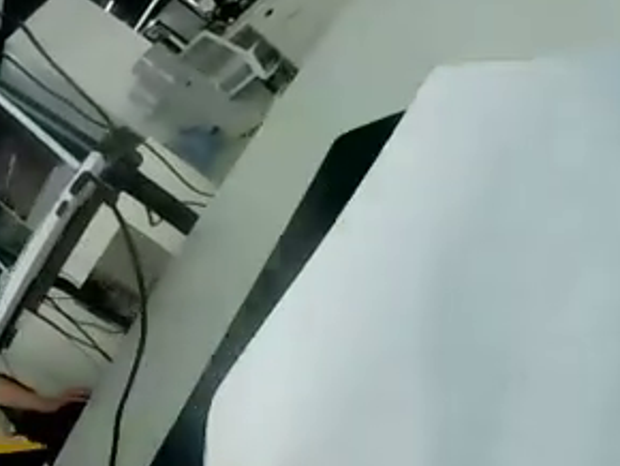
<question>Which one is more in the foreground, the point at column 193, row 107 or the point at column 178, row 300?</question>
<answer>The point at column 178, row 300</answer>
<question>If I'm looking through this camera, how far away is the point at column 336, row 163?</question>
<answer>About 0.325 m</answer>
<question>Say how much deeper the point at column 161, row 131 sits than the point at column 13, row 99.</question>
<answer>About 3.625 m</answer>
